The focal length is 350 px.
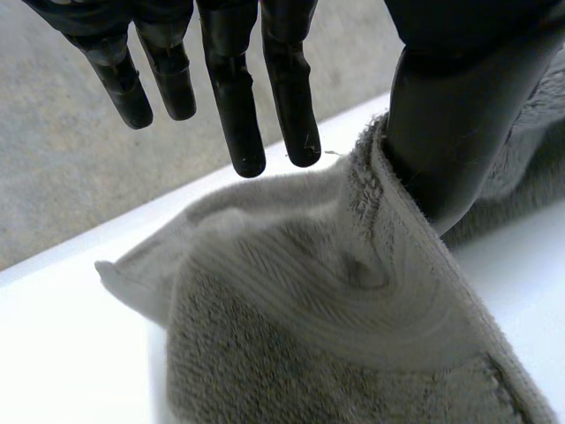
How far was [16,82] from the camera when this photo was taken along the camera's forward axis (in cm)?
50.6

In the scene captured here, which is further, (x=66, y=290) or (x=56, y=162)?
(x=56, y=162)

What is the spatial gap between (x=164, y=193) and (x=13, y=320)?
295 millimetres

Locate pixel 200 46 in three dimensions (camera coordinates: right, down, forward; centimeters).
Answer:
(-14.4, -29.4, 60.0)

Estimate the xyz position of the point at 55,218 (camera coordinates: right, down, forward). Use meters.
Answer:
(-0.375, 0.006, 0.564)

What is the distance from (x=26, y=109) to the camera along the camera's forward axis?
0.52m

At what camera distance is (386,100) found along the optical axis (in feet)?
2.41

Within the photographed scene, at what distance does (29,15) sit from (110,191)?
27.4cm

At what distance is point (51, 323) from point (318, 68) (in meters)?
0.63

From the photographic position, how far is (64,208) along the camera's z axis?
0.57 meters

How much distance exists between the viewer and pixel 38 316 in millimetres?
394

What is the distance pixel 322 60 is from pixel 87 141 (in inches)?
18.46

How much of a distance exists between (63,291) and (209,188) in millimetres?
259

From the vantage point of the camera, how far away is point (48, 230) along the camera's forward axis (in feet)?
1.85

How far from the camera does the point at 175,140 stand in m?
0.62

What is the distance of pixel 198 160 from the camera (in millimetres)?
643

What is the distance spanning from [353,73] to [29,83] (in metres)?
0.59

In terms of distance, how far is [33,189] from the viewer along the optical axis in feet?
1.78

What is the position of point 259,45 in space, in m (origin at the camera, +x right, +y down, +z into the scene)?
(-0.044, -0.316, 0.643)

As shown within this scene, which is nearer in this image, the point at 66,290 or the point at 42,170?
the point at 66,290
